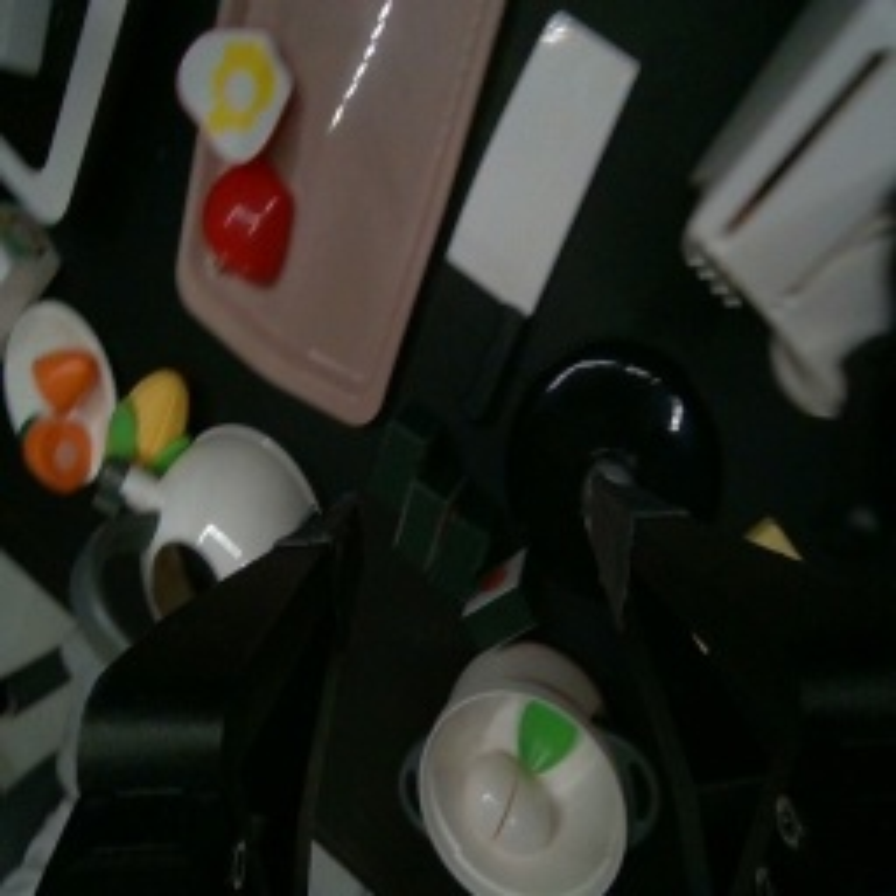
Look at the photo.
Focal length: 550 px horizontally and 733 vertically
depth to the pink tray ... 321 millimeters
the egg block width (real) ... 55 millimeters
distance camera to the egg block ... 298 millimeters
